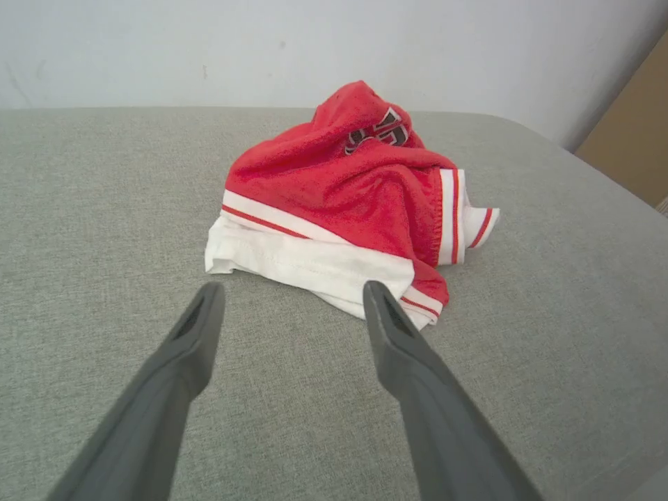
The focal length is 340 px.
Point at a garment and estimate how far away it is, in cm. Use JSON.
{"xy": [350, 213], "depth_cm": 23.0}
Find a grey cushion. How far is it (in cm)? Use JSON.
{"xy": [40, 213], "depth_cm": 23.3}
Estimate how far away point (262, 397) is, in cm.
18.6
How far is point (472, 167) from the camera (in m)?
0.394
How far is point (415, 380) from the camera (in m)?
0.073
